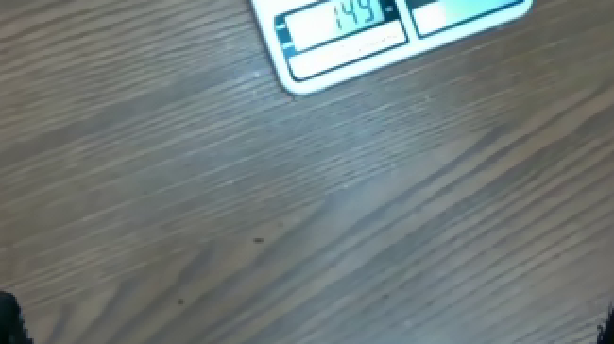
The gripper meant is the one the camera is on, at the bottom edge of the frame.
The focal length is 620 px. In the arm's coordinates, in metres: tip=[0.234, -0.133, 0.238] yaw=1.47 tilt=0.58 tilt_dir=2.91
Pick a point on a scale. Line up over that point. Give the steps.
Scale: pixel (386, 36)
Where the gripper would land: (285, 226)
Gap right in the picture ≈ 0.054 m
Gap up in the picture ≈ 0.105 m
Picture right, in the arm's axes = (cos(yaw), sin(yaw)) = (cos(1.47), sin(1.47)) = (0.101, 0.995)
Picture up, in the arm's axes = (-sin(yaw), cos(yaw)) = (-0.995, 0.101)
Move = gap right × picture right + gap up × picture up = 0.054 × (0.101, 0.995) + 0.105 × (-0.995, 0.101) = (-0.099, 0.064) m
Target = tip + move = (0.234, -0.133) + (-0.099, 0.064) = (0.135, -0.069) m
Length of the move = √((-0.099)² + 0.064²) = 0.118 m
Lined up already (within 0.02 m)? 0.118 ≥ 0.02, so no
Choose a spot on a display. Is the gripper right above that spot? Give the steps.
Display: pixel (341, 12)
Where the gripper would land: (285, 226)
Gap right in the picture ≈ 0.028 m
Gap up in the picture ≈ 0.117 m
Picture right, in the arm's axes = (cos(yaw), sin(yaw)) = (cos(1.47), sin(1.47)) = (0.101, 0.995)
Picture up, in the arm's axes = (-sin(yaw), cos(yaw)) = (-0.995, 0.101)
Move = gap right × picture right + gap up × picture up = 0.028 × (0.101, 0.995) + 0.117 × (-0.995, 0.101) = (-0.114, 0.040) m
Target = tip + move = (0.234, -0.133) + (-0.114, 0.040) = (0.120, -0.093) m
Length of the move = √((-0.114)² + 0.040²) = 0.121 m
Lined up (within 0.02 m)? 0.121 ≥ 0.02, so no
